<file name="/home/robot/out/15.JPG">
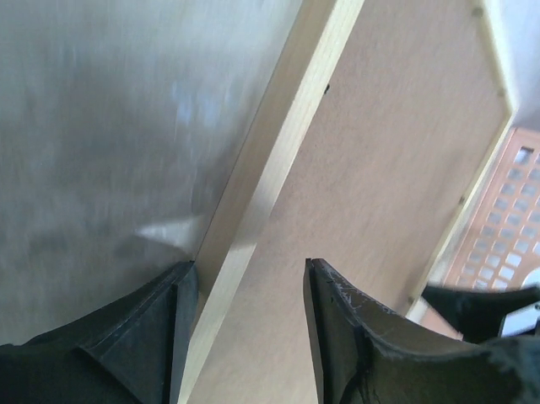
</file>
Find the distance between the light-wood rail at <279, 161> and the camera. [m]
0.143 meters.
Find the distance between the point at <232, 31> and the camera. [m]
0.116 meters.
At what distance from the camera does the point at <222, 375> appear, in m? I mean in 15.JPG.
0.188 meters.
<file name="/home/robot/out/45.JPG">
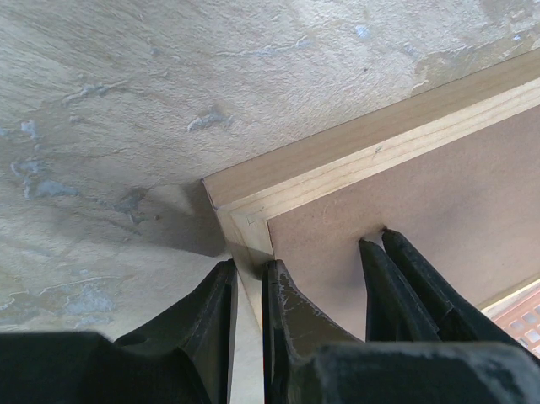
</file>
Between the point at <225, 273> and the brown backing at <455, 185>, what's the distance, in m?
0.126 meters.
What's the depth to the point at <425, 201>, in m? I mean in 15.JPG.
0.317 meters.
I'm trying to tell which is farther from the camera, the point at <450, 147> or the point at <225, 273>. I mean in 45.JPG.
The point at <450, 147>.
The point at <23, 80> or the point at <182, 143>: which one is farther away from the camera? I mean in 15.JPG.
The point at <182, 143>.
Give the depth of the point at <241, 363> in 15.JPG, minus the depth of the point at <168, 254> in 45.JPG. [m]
0.059 meters.
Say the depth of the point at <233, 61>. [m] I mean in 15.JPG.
0.121 meters.
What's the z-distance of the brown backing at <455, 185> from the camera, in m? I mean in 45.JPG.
0.179 meters.
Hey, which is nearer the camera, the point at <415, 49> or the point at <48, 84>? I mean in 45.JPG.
The point at <48, 84>.
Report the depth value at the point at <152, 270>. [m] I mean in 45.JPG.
0.141 meters.
